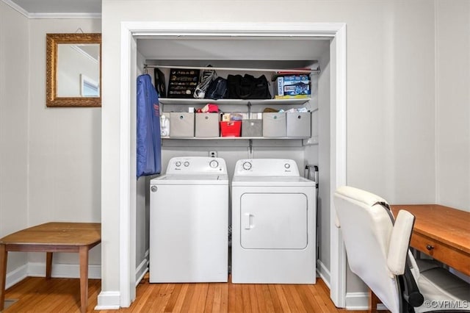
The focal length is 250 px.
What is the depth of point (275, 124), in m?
2.605
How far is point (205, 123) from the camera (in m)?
2.604
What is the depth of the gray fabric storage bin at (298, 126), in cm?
260.2
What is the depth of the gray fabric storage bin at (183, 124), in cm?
258.8
